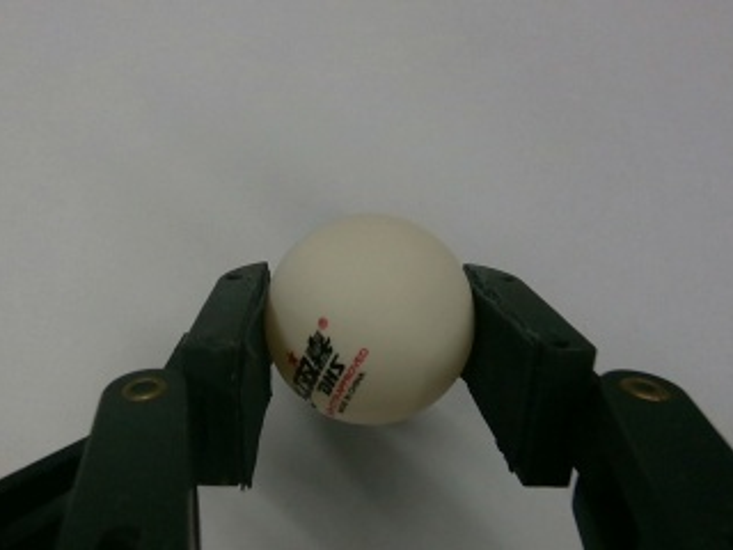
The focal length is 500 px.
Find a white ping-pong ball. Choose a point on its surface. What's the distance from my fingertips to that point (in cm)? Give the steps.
Where the fingertips would meet: at (363, 303), depth ≈ 11.2 cm
White ping-pong ball: at (367, 317), depth ≈ 6.8 cm
Ahead = object depth − fingertip depth = 6.8 − 11.2 = -4.4 cm
Right of the fingertips ≈ -0.3 cm
Down from the fingertips ≈ -0.1 cm
Distance = √(ahead² + right² + down²) = √((-4.4)² + (-0.3)² + (-0.1)²) = 4.4 cm
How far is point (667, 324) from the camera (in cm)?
14.3
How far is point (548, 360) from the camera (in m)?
0.066
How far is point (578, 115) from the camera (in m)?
0.172
